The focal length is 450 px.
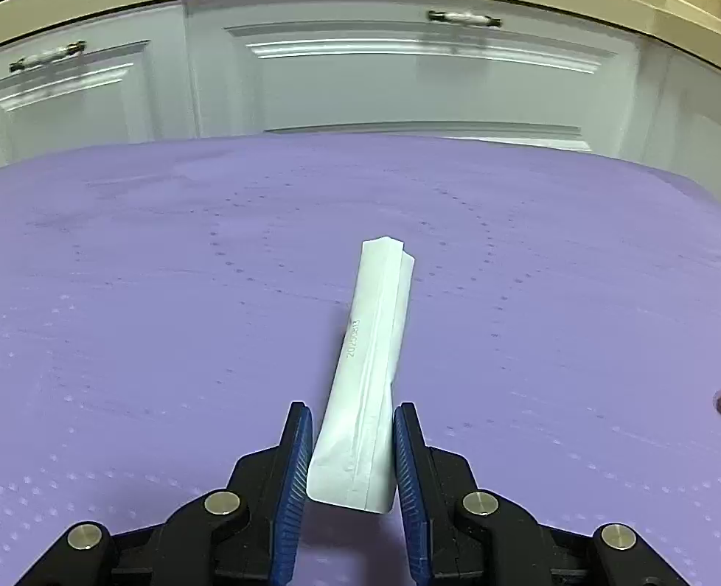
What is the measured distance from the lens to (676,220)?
1.001 feet

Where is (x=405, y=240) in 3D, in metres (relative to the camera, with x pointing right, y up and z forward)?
(0.026, 0.030, 0.260)

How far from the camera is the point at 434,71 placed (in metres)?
0.64

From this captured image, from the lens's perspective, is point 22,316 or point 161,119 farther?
point 161,119

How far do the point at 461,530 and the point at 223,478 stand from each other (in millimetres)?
104

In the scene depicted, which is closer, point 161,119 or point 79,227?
point 79,227

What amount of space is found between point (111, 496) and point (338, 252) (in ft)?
0.55

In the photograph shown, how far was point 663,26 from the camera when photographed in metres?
0.59

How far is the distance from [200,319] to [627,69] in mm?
892

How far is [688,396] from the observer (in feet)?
0.59

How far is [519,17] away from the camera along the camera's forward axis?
1.959 feet

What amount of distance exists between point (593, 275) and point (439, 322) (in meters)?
0.11

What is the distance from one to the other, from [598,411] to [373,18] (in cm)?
59.5

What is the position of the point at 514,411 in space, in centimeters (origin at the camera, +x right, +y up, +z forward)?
(6.3, -4.8, 17.5)

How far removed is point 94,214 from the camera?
0.902ft

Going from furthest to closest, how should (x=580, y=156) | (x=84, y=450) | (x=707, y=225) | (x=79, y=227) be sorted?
(x=580, y=156)
(x=707, y=225)
(x=79, y=227)
(x=84, y=450)

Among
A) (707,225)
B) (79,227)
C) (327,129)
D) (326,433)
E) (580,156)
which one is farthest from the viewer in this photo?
(327,129)

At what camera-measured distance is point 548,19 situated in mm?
605

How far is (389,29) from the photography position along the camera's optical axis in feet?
1.91

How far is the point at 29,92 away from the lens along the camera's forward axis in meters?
0.48

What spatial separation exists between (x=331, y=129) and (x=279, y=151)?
35.0 centimetres

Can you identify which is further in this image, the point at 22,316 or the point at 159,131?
the point at 159,131

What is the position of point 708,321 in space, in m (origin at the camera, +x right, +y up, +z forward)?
(0.213, -0.016, 0.219)
